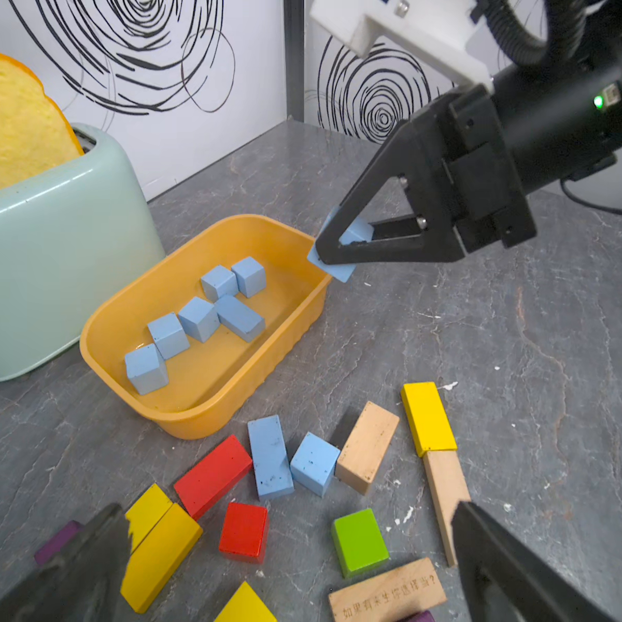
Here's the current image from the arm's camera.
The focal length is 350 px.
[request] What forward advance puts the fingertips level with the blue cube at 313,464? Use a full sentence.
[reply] The approach depth from the fingertips to the blue cube at 313,464 is about 130 mm.
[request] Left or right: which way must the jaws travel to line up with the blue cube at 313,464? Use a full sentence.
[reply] From the hand's current position, the blue cube at 313,464 is to the right.
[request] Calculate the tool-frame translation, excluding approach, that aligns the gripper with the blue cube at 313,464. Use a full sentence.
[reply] The in-plane displacement from the gripper axis to the blue cube at 313,464 amounts to 19 mm right and 133 mm down.
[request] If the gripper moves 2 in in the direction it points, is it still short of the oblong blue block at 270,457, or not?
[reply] Yep
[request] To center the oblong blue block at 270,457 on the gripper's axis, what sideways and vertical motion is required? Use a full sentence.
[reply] The sideways and vertical offset from the gripper's axis to the oblong blue block at 270,457 is 16 mm left and 144 mm down.
